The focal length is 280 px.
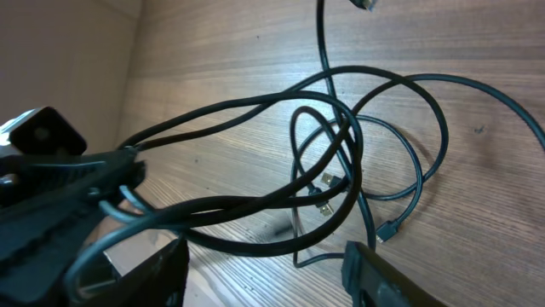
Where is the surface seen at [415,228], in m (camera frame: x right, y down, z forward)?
(0.153, 0.079, 0.286)

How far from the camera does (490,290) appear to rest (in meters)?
0.243

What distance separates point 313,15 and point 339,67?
10.7 centimetres

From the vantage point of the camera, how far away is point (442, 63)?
11.24 inches

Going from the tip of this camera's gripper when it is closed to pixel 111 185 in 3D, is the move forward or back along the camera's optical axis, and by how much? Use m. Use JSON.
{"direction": "forward", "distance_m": 0.036}

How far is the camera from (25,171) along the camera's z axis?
0.142 m

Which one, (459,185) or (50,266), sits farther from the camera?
(459,185)

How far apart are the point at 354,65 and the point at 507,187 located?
0.661ft

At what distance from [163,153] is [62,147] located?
43.5 centimetres

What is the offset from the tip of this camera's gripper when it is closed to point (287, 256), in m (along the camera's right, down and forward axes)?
(0.025, 0.110, 0.292)

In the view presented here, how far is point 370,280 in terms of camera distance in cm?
7.3

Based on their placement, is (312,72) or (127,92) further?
(127,92)

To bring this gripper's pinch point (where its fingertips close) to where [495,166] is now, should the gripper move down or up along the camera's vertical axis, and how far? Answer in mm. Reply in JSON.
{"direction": "up", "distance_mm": 22}

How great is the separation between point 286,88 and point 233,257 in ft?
0.930

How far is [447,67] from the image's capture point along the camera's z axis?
282 millimetres

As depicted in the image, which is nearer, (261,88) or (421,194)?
(421,194)

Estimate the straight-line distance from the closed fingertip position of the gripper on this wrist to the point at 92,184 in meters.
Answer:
0.089

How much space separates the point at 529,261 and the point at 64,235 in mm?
334

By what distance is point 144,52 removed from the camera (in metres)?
0.746

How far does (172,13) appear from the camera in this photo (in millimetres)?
670

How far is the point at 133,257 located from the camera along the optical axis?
2.225ft

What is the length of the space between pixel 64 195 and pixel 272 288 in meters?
0.341

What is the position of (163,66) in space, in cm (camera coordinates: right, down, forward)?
(-25.7, -21.0, 66.8)

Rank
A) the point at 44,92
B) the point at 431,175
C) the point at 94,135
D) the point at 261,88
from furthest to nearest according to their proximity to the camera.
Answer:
the point at 94,135 > the point at 44,92 > the point at 261,88 > the point at 431,175

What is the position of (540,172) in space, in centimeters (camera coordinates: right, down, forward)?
(22.8, 1.7, 23.1)

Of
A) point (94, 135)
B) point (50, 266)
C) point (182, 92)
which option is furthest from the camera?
point (94, 135)

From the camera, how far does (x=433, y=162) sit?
0.282 m
